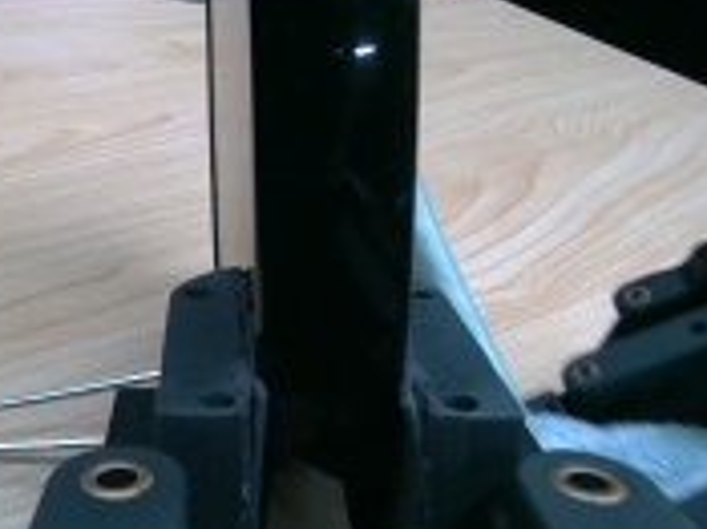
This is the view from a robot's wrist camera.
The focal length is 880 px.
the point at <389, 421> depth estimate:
8.4cm.
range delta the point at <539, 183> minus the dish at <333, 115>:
34.0cm.
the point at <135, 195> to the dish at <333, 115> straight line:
25.8cm.
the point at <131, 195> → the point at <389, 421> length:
25.2cm.
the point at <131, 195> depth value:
31.7cm.
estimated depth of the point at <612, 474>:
7.7cm.
